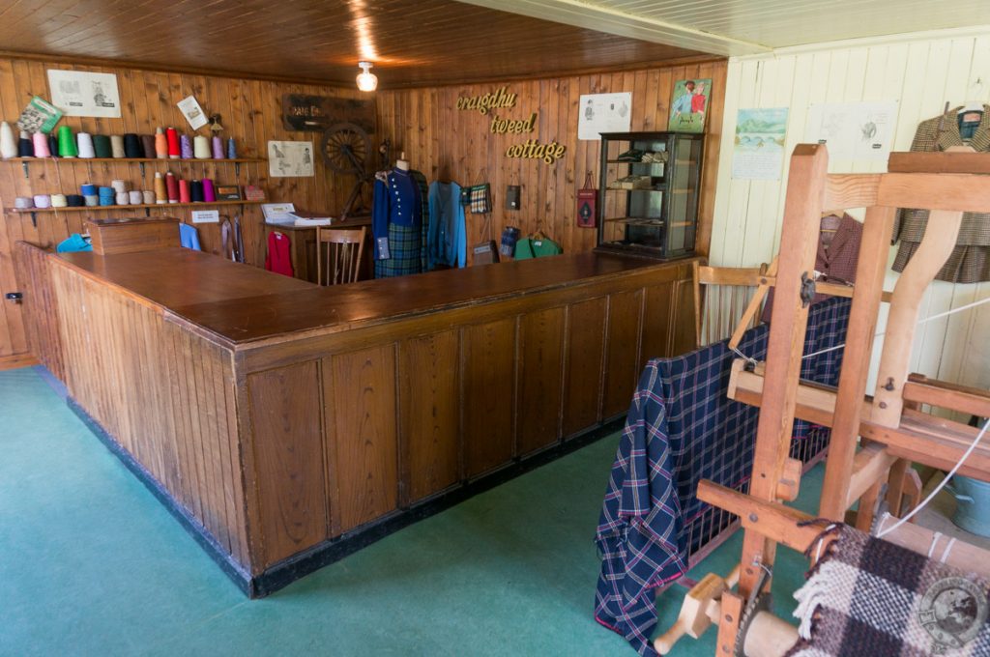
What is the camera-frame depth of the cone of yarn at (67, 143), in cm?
471.5
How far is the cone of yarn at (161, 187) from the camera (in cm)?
523.0
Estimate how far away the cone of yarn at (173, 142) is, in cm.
519.9
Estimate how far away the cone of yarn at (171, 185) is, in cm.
529.3
